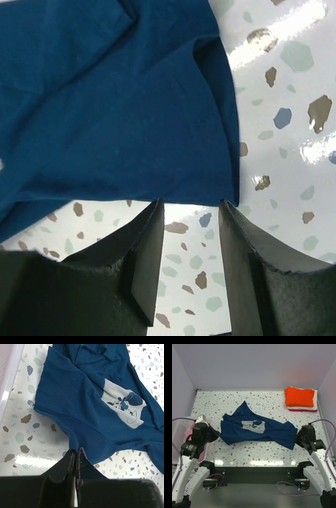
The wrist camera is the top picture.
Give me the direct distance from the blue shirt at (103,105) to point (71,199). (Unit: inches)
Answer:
3.8 inches
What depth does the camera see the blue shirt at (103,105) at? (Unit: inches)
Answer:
9.7 inches
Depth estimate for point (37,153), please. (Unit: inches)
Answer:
11.5 inches
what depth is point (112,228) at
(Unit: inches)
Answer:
11.3 inches
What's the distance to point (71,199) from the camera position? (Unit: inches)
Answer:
10.7 inches
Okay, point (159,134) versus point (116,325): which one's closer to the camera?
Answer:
Point (116,325)
